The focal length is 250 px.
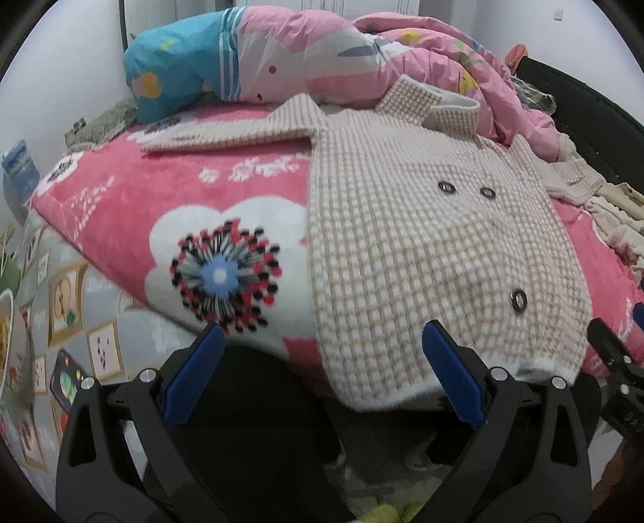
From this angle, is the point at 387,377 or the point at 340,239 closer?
the point at 387,377

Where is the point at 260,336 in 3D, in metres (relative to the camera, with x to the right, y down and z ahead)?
(-0.067, 0.084, 0.247)

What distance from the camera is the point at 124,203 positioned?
30.1cm

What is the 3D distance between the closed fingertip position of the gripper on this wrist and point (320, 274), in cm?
10.2

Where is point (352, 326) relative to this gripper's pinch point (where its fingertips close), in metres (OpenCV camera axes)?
(0.026, 0.028, 0.086)

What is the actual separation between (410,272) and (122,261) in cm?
36.1

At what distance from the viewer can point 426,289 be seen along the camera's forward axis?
0.214 meters

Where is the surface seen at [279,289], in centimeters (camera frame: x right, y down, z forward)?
(-4.2, 3.1, 23.5)

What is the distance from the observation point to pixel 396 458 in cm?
48.8

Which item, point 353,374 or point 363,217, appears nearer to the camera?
point 353,374

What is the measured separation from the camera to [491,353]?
184 mm

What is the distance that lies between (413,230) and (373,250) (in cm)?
5.0

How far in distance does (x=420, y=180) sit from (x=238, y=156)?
0.292 m

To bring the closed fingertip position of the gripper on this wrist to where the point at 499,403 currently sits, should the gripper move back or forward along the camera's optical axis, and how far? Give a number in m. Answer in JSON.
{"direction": "back", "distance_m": 0.082}

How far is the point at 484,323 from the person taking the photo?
0.629 ft

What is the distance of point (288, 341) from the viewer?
9.56 inches

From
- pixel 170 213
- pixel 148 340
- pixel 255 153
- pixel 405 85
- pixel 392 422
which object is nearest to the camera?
pixel 148 340

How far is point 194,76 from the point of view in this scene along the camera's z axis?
468 mm

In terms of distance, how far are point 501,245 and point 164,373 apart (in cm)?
31.7

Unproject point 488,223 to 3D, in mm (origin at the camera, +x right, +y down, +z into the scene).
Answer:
(196, -39, 248)

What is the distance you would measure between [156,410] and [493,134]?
0.778 m

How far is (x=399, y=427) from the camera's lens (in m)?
0.547

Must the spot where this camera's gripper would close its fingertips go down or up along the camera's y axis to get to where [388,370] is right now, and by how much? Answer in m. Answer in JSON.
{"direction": "down", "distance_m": 0.071}

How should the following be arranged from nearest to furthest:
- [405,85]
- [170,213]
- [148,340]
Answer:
[148,340] → [170,213] → [405,85]

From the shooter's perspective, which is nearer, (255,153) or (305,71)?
(255,153)

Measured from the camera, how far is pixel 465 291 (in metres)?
0.206

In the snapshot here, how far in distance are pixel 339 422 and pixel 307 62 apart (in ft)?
2.980
